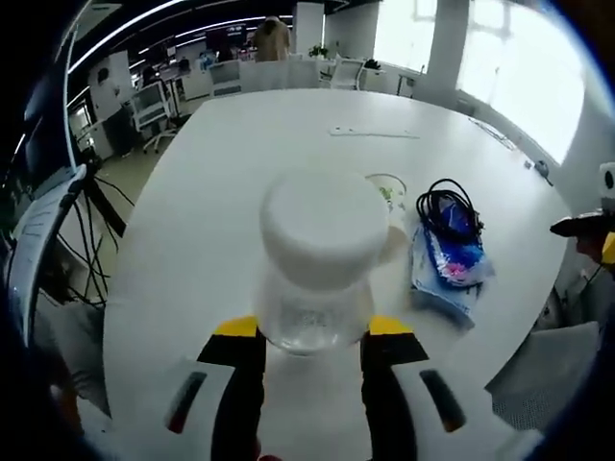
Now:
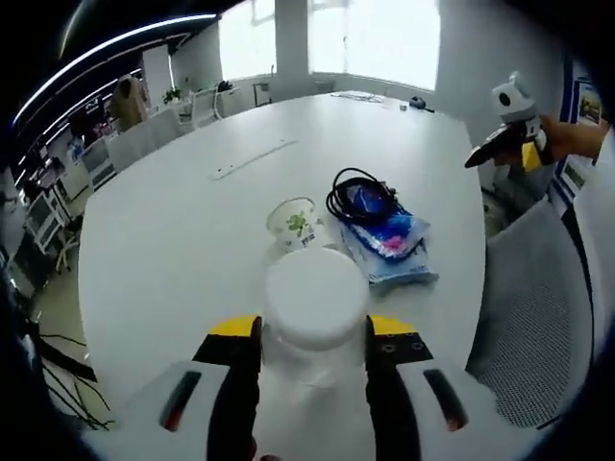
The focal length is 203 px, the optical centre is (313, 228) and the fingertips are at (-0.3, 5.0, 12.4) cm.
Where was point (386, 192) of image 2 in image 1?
[475, 222]
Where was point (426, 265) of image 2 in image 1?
[470, 309]
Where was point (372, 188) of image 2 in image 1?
[464, 211]
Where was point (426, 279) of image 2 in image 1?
[462, 320]
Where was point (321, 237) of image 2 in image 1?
[396, 218]
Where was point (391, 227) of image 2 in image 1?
[462, 254]
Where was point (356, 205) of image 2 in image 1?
[443, 216]
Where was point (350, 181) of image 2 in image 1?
[448, 192]
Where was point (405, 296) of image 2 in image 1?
[435, 323]
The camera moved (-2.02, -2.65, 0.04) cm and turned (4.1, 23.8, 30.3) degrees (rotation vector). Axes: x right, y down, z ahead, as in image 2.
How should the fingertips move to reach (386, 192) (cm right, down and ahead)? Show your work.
Same point in image 1: (475, 222)
Lens distortion: too large to triangulate
Estimated depth ≈ 32.7 cm
Right of the camera ≈ 12.4 cm
Down from the camera ≈ -6.2 cm
Offset = (right, down, depth) - fingertips = (12.4, -6.2, 32.7) - (-0.3, 5.0, 12.4) = (12.7, -11.2, 20.3) cm
Between the fingers? no
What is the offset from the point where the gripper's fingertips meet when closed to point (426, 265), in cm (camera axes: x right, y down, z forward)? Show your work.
Same point in image 1: (470, 309)
Lens distortion: too large to triangulate
Estimated depth ≈ 25.1 cm
Right of the camera ≈ 15.8 cm
Down from the camera ≈ 5.2 cm
Offset = (right, down, depth) - fingertips = (15.8, 5.2, 25.1) - (-0.3, 5.0, 12.4) = (16.1, 0.2, 12.7) cm
Between the fingers? no
